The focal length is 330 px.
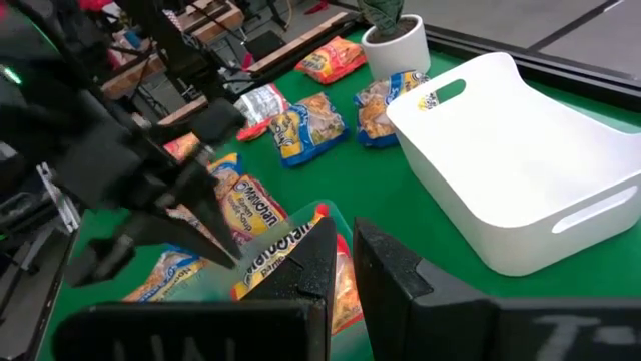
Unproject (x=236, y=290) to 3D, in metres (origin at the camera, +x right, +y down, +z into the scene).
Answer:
(-0.072, 0.101, 0.287)

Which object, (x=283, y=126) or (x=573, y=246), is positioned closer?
(x=573, y=246)

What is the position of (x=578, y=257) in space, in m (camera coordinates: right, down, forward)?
(0.201, 0.062, 0.246)

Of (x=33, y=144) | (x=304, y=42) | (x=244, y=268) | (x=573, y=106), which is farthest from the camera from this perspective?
(x=304, y=42)

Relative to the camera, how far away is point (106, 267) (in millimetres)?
253

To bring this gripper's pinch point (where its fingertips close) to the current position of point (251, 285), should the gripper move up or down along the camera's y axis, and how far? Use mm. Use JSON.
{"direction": "down", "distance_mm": 75}

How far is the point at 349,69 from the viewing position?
1.988 ft

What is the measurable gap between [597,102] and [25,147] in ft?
1.716

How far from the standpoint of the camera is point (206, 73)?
0.693 m

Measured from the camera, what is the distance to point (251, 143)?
575 millimetres

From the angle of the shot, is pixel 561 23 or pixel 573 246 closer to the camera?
pixel 573 246

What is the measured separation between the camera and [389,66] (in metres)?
0.499

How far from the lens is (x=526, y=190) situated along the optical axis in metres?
0.298

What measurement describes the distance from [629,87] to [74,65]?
50.8 centimetres

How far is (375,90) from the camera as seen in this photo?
47.6 centimetres

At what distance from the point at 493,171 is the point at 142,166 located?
0.322 meters

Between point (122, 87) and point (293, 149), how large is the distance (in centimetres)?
156.0

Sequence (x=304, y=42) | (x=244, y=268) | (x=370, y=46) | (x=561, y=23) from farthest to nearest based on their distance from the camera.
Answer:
(x=561, y=23)
(x=304, y=42)
(x=370, y=46)
(x=244, y=268)

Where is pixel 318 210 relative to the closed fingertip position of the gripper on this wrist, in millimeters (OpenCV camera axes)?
(-10, 11, 182)

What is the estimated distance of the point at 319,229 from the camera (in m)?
0.094

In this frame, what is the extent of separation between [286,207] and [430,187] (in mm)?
185

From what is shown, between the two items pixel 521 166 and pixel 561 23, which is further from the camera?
pixel 561 23

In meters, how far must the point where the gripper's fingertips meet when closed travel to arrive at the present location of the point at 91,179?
0.198

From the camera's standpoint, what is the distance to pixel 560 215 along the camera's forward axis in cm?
20.3

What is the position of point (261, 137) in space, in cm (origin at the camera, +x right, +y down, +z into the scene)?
(-9.9, -7.0, 57.5)

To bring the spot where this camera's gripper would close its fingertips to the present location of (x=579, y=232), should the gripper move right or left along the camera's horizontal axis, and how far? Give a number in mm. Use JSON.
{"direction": "right", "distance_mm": 174}

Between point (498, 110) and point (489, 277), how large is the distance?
0.597ft
